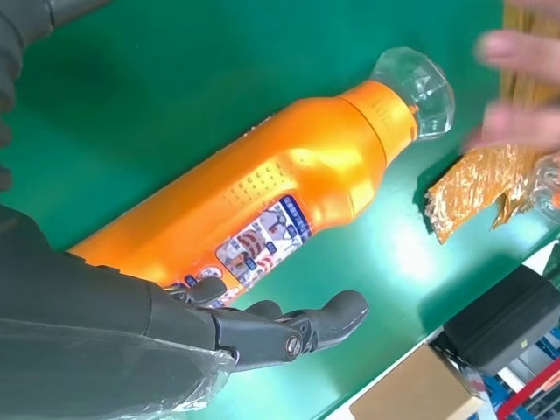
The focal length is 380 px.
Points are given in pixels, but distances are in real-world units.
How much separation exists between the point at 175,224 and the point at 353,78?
0.153m

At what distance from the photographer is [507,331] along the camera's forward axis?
2.318 ft

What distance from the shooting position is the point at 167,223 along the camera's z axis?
0.198 meters

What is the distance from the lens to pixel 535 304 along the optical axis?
27.65 inches

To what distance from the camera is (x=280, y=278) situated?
1.159 ft

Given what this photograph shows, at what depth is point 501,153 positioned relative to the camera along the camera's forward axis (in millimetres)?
415

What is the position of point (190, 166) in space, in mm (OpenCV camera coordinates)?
(-55, -27, 230)

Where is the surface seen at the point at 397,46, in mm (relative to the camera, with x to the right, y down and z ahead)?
(80, -112, 261)

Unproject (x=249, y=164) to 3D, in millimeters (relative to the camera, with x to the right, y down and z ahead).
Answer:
(-17, -25, 206)

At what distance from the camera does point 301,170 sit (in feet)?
0.689

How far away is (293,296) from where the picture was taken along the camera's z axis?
384mm

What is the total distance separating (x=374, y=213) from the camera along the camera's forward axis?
369 mm

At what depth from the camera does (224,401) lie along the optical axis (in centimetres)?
45.3
